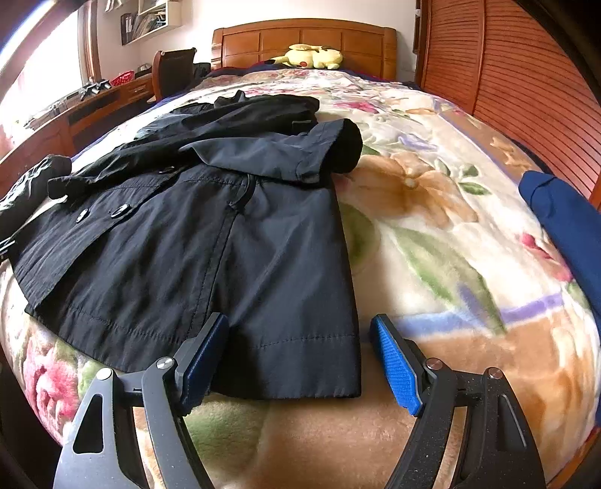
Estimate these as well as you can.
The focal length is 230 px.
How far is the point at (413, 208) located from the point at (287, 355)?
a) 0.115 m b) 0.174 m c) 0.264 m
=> b
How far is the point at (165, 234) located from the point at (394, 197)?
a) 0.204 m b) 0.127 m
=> a
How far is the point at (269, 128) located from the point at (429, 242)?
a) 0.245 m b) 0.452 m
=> a
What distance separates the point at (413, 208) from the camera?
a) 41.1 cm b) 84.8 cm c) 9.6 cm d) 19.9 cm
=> d
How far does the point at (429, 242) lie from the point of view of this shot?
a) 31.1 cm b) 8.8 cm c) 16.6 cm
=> c
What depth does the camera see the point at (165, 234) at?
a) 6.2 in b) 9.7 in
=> a
